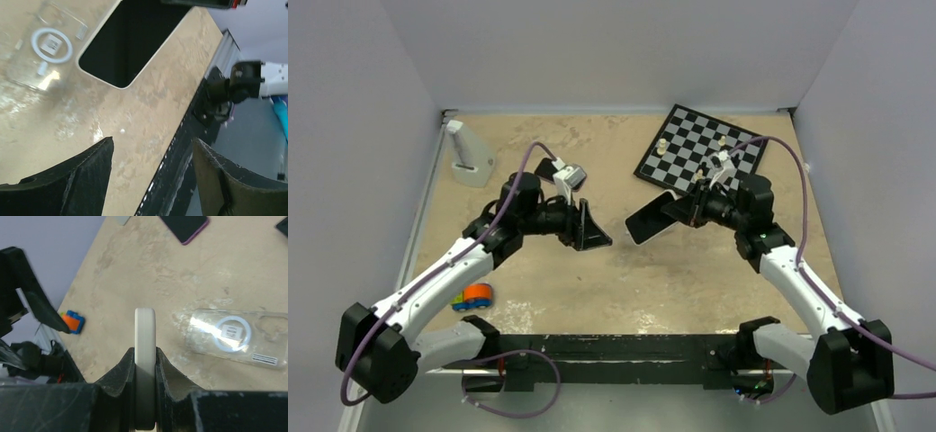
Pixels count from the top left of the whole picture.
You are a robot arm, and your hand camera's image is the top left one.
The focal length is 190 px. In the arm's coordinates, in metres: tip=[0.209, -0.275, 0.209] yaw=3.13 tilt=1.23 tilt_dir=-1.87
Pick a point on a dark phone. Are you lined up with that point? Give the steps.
Dark phone: at (136, 40)
Where the gripper would land if it went straight down: (76, 153)
Offset right in the image ≈ 0.001 m
Offset up in the image ≈ 0.109 m
Image right, in the arm's axes = (cos(yaw), sin(yaw)) = (cos(3.13), sin(3.13)) = (-1.000, 0.012)
Image up, in the arm's axes = (-sin(yaw), cos(yaw)) = (-0.012, -1.000)
Move = offset right × image right + offset up × image up = 0.001 × (-1.000, 0.012) + 0.109 × (-0.012, -1.000) = (-0.002, -0.109) m
Goal = tip + move = (0.209, -0.275) + (-0.002, -0.109) = (0.207, -0.384) m
Length of the move = √((-0.002)² + (-0.109)²) = 0.109 m
Lined up (within 0.02 m)? 0.109 ≥ 0.02, so no
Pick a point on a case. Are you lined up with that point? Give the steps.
Case: at (46, 45)
Where the gripper would land if it went straight down: (76, 153)
Offset right in the image ≈ -0.066 m
Offset up in the image ≈ 0.160 m
Image right, in the arm's axes = (cos(yaw), sin(yaw)) = (cos(3.13), sin(3.13)) = (-1.000, 0.012)
Image up, in the arm's axes = (-sin(yaw), cos(yaw)) = (-0.012, -1.000)
Move = offset right × image right + offset up × image up = -0.066 × (-1.000, 0.012) + 0.160 × (-0.012, -1.000) = (0.064, -0.161) m
Goal = tip + move = (0.209, -0.275) + (0.064, -0.161) = (0.273, -0.436) m
Length of the move = √(0.064² + (-0.161)²) = 0.173 m
Lined up (within 0.02 m)? 0.173 ≥ 0.02, so no
